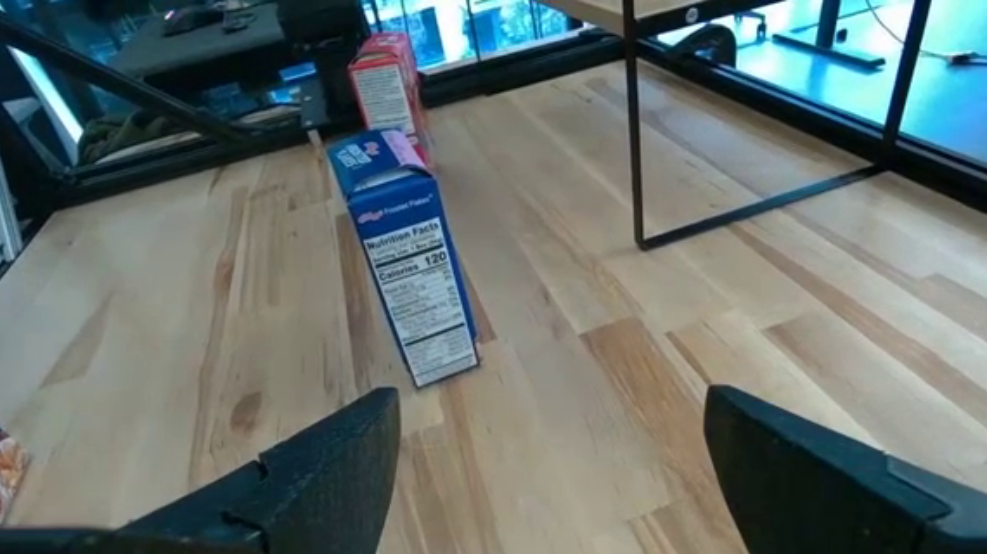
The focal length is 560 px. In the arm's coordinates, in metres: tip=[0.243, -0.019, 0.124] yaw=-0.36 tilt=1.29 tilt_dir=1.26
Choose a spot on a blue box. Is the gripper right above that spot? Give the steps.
Blue box: at (385, 179)
Going straight down, the gripper lands: below the picture
Offset right in the picture ≈ -0.067 m
Offset up in the picture ≈ 0.158 m
Picture right, in the arm's axes = (cos(yaw), sin(yaw)) = (cos(-0.36), sin(-0.36)) = (0.936, -0.352)
Picture up, in the arm's axes = (-sin(yaw), cos(yaw)) = (0.352, 0.936)
Move = offset right · picture right + offset up · picture up = -0.067 · (0.936, -0.352) + 0.158 · (0.352, 0.936) = (-0.007, 0.171) m
New position = tip + move = (0.243, -0.019) + (-0.007, 0.171) = (0.236, 0.152) m
Length of the move = √((-0.007)² + 0.171²) = 0.171 m
Lined up (within 0.02 m)? 0.171 ≥ 0.02, so no
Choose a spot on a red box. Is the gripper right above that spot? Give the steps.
Red box: at (381, 68)
Going straight down, the gripper lands: below the picture
Offset right in the picture ≈ -0.111 m
Offset up in the picture ≈ 0.383 m
Picture right, in the arm's axes = (cos(yaw), sin(yaw)) = (cos(-0.36), sin(-0.36)) = (0.936, -0.352)
Picture up, in the arm's axes = (-sin(yaw), cos(yaw)) = (0.352, 0.936)
Move = offset right · picture right + offset up · picture up = -0.111 · (0.936, -0.352) + 0.383 · (0.352, 0.936) = (0.031, 0.398) m
New position = tip + move = (0.243, -0.019) + (0.031, 0.398) = (0.274, 0.379) m
Length of the move = √(0.031² + 0.398²) = 0.399 m
Lined up (within 0.02 m)? 0.399 ≥ 0.02, so no
